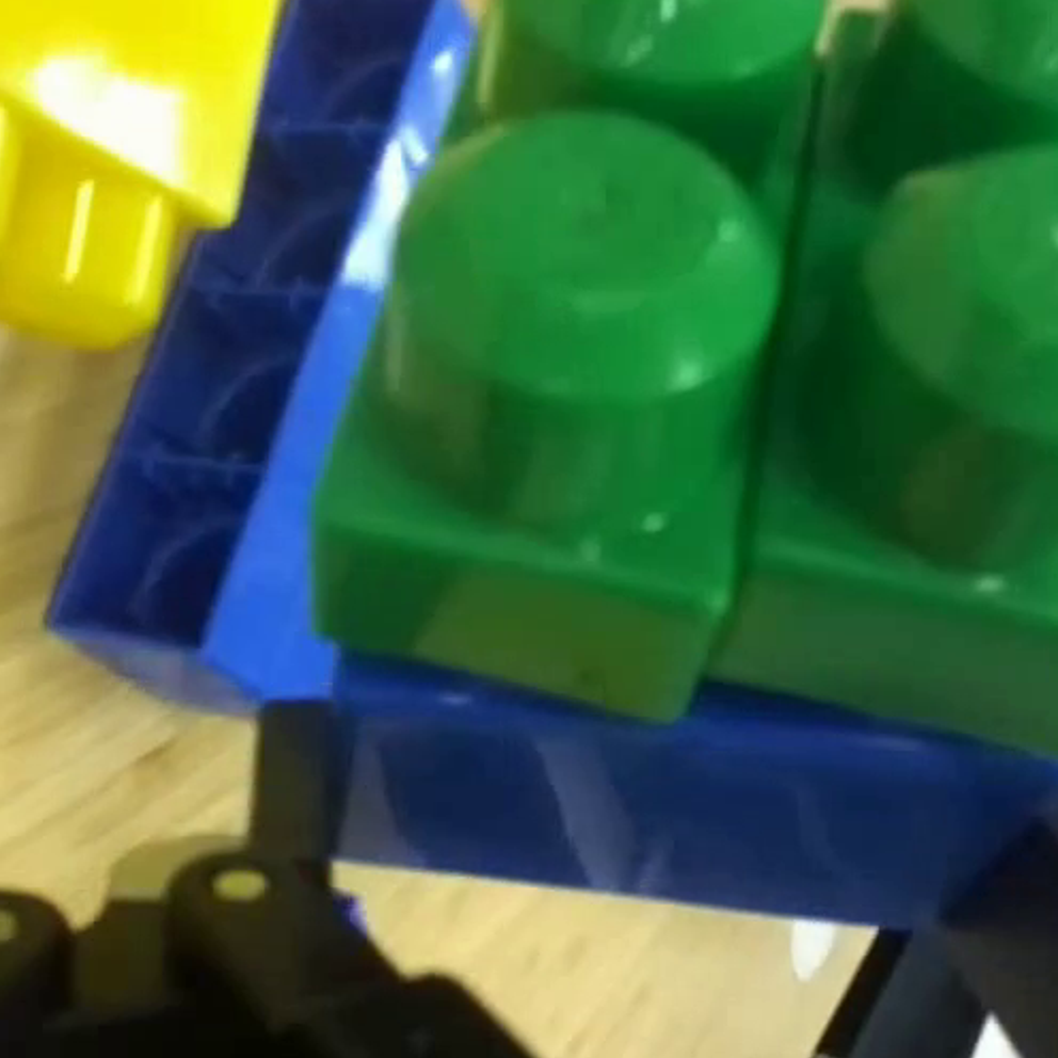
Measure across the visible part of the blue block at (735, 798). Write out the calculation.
Real span ≈ 6.0 cm
Endpoints: (327, 746), (1015, 834)
Span in the image = √((1015 − 327)² + (834 − 746)²) = 694 px
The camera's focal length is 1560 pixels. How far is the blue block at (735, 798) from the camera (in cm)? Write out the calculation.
Depth = focal length × real span / span in the image = 1560 × 6.0 / 694 = 13.5 cm
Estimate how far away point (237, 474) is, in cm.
22.1
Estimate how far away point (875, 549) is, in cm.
10.9
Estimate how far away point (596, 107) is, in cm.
11.3
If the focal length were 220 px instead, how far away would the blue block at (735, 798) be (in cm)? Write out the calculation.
Depth = focal length × real span / span in the image = 220 × 6.0 / 694 = 1.9 cm
